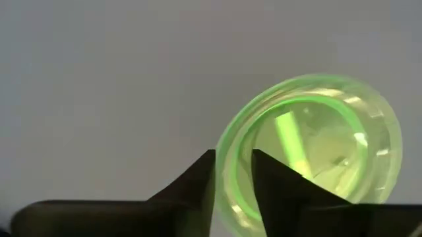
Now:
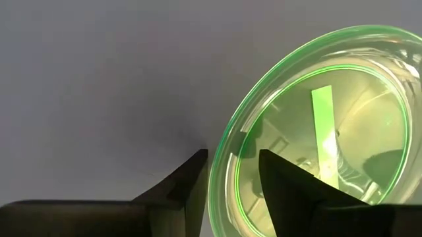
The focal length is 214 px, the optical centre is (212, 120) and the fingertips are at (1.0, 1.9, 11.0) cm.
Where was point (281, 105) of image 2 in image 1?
[262, 123]
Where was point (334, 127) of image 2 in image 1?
[299, 139]
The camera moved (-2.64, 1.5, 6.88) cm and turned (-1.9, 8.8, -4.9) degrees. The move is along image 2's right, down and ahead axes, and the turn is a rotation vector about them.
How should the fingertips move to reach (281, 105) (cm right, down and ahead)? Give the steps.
Match in image 1: (262, 123)
Lens distortion: small
Corrected for the turn = (262, 123) rotated by (1.9, -8.8, 4.9) degrees = (228, 119)
Parallax in x = 228 − 281 = -53 px
Pixels from centre = 228 − 212 = 16 px
Depth = (focal length × move right − pixels from centre × move ahead) / parallax = (214 × (-2.64) − 16 × 6.88) / (-53) = (-564.96 − 110.08) / (-53) = -675.04 / (-53) = 12.7 cm
Right of the camera = (x − centre x) × depth / focal length = (281 − 212) × 12.7 / 214 = 4.1 cm
Down from the camera = (y − centre y) × depth / focal length = (105 − 120) × 12.7 / 214 = -0.9 cm
Offset = (right, down, depth) − fingertips = (4.1, -0.9, 12.7) − (1.0, 1.9, 11.0) = (3.1, -2.8, 1.7) cm
Between the fingers? no
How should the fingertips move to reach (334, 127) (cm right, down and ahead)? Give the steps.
Match in image 1: (299, 139)
Lens distortion: small
Corrected for the turn = (299, 139) rotated by (1.9, -8.8, 4.9) degrees = (261, 137)
Parallax in x = 261 − 334 = -73 px
Pixels from centre = 261 − 212 = 49 px
Depth = (focal length × move right − pixels from centre × move ahead) / parallax = (214 × (-2.64) − 49 × 6.88) / (-73) = (-564.96 − 337.12) / (-73) = -902.08 / (-73) = 12.4 cm
Right of the camera = (x − centre x) × depth / focal length = (334 − 212) × 12.4 / 214 = 7.1 cm
Down from the camera = (y − centre y) × depth / focal length = (127 − 120) × 12.4 / 214 = 0.4 cm
Offset = (right, down, depth) − fingertips = (7.1, 0.4, 12.4) − (1.0, 1.9, 11.0) = (6.1, -1.5, 1.4) cm
Between the fingers? no
